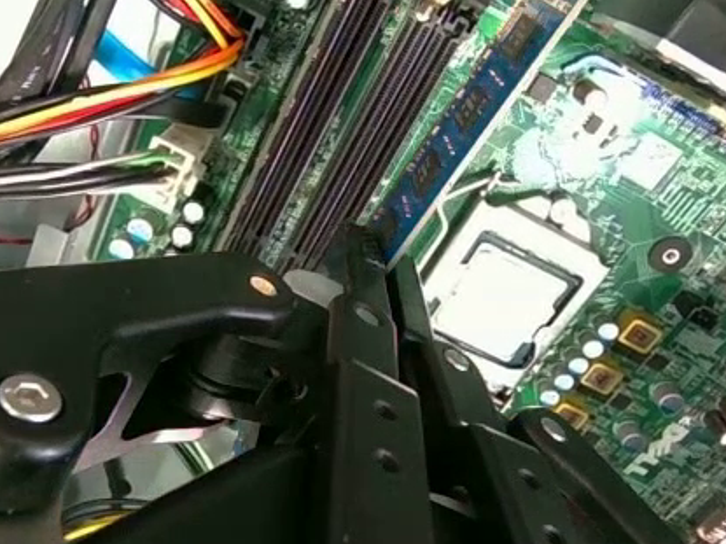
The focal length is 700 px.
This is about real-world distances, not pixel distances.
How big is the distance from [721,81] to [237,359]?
0.307 feet

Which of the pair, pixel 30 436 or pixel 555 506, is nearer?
pixel 30 436

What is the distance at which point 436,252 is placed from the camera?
0.700 feet

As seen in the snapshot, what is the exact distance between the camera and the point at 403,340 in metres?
0.136

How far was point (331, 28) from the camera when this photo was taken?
17.4cm

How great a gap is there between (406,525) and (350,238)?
0.098 meters

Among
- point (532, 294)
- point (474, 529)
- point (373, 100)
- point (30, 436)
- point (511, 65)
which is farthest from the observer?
point (532, 294)

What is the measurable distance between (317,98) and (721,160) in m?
0.113

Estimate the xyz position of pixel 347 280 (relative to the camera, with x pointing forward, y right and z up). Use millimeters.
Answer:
(145, -3, -2)

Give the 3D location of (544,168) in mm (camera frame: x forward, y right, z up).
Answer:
(203, 51, 29)

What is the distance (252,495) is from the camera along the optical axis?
7.8 cm

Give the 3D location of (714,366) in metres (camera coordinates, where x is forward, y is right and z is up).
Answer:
(0.232, 0.114, -0.031)

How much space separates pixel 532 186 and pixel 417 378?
0.322 feet

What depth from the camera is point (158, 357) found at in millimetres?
98

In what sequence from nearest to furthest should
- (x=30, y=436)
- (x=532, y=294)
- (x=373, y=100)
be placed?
(x=30, y=436)
(x=373, y=100)
(x=532, y=294)

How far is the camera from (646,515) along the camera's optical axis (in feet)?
0.362

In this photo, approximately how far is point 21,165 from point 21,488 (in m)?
0.108

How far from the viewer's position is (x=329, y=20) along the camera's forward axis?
0.170 metres

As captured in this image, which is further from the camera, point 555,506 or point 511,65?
point 511,65

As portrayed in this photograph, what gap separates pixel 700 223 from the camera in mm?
210

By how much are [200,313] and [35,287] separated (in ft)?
0.078

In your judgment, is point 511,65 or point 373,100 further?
point 373,100

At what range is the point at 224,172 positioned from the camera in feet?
0.669
